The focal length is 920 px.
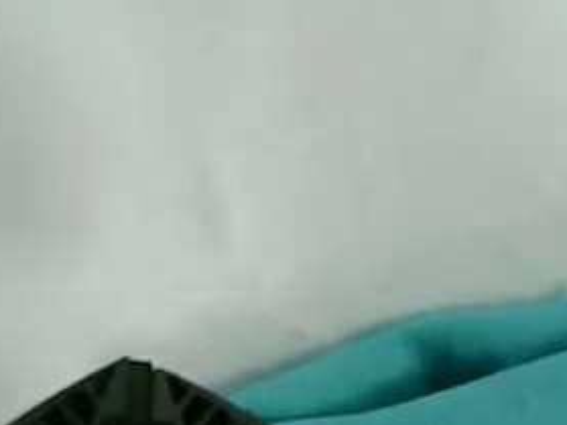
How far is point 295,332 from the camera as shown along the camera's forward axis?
6.20 inches

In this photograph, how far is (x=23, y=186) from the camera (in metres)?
0.148

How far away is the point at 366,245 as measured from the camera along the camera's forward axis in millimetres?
156

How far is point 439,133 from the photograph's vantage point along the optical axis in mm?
154

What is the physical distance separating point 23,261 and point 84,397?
4.0 centimetres

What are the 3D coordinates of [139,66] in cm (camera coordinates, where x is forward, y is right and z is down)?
(14.6, -2.3, -2.3)

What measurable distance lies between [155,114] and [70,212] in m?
0.021

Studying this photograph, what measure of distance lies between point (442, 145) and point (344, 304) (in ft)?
0.101

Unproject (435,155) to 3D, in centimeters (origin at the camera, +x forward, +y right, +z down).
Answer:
(15.4, 2.5, -0.9)

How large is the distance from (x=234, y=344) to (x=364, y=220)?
3.1 cm

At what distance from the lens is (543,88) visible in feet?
0.508

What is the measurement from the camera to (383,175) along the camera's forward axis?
0.154 metres

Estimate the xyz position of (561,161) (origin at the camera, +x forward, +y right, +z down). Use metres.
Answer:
(0.158, 0.046, -0.008)

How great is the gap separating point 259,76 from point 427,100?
2.8 centimetres

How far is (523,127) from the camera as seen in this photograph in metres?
0.156

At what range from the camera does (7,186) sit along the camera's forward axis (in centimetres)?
14.7

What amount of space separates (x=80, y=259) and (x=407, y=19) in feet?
0.216

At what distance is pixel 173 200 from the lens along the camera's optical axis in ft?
0.495
